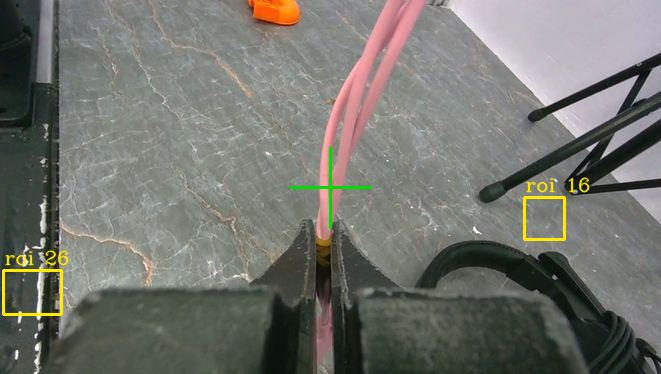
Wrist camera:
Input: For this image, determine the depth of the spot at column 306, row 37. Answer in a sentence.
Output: The spot at column 306, row 37 has a depth from the camera of 47.2 cm.
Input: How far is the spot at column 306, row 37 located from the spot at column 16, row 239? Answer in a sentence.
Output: distance from the spot at column 306, row 37 to the spot at column 16, row 239 is roughly 39.5 cm
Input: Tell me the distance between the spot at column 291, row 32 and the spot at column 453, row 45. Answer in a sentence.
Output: In the real scene, the spot at column 291, row 32 and the spot at column 453, row 45 are separated by 33.2 cm, point to point.
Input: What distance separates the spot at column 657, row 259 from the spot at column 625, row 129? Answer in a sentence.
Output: A string stretched from the spot at column 657, row 259 to the spot at column 625, row 129 would measure 21.3 cm.
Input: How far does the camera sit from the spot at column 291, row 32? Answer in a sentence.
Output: Along the camera's viewing axis, the spot at column 291, row 32 is 46.6 cm out.
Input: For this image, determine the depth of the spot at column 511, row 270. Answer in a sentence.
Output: The spot at column 511, row 270 sits 29.9 cm from the camera.
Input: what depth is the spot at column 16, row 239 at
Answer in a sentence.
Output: Seen from the camera, the spot at column 16, row 239 lies at a depth of 20.8 cm.
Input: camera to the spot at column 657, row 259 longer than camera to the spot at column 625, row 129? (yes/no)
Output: No
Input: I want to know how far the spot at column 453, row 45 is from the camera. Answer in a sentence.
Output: The distance between the lens and the spot at column 453, row 45 is 62.8 cm.
